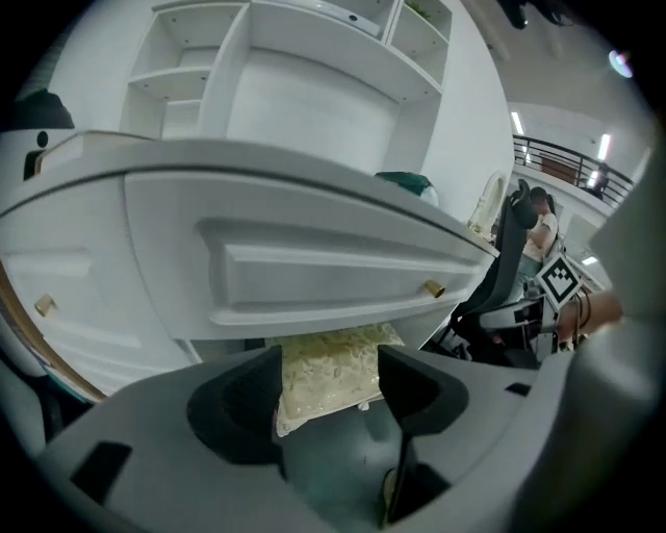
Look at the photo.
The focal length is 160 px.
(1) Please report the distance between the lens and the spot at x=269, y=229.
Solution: 0.092 metres
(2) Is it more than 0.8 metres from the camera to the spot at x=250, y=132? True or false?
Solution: False
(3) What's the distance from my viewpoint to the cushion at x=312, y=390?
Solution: 0.245 metres
